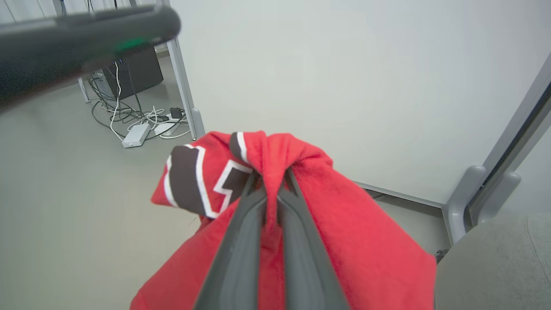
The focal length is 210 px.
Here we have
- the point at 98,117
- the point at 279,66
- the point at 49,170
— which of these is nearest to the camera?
the point at 279,66

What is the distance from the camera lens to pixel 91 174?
0.914 m

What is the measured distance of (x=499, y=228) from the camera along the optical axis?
0.317 metres

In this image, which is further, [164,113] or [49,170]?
[164,113]

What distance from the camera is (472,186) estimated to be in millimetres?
556

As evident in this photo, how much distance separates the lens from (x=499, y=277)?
264mm

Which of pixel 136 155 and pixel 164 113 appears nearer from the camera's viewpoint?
pixel 136 155

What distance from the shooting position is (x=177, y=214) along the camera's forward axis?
72.1 centimetres

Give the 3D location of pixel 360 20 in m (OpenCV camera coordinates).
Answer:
(0.200, -0.304, 0.472)

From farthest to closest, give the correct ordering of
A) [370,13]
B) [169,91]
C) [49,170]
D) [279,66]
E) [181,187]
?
[169,91] > [49,170] > [279,66] > [370,13] > [181,187]

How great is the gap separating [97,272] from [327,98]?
0.821 metres

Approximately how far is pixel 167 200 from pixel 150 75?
7.212ft

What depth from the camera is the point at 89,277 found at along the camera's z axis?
55.7 centimetres

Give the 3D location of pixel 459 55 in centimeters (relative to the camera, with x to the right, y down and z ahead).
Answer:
(39.9, -20.9, 42.9)

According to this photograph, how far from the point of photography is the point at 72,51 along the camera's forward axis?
0.079 m

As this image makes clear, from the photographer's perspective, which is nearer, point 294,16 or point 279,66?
point 294,16

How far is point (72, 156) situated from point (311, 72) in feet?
4.084

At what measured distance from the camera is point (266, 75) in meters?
0.649

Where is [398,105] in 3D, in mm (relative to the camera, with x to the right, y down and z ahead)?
(322, -123, 535)

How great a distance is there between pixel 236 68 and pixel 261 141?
2.188ft

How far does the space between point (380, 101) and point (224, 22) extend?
1.643 ft

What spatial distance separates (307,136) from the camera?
70.2 cm

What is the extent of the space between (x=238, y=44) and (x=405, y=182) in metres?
0.665
